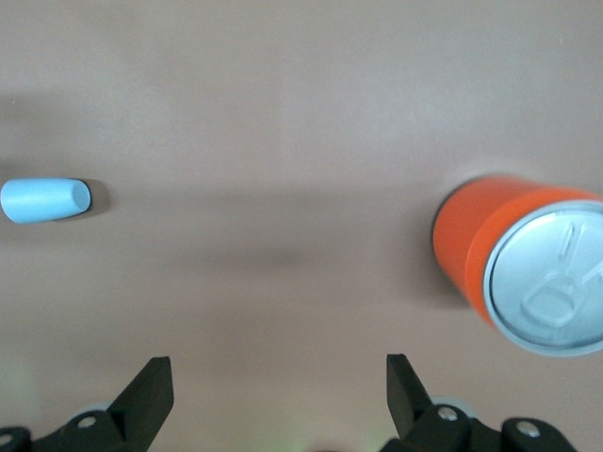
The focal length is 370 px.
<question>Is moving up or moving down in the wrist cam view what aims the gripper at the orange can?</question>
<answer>up</answer>
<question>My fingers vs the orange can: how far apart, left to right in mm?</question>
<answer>right by 230</answer>
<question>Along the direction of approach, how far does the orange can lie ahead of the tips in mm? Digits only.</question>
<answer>204</answer>
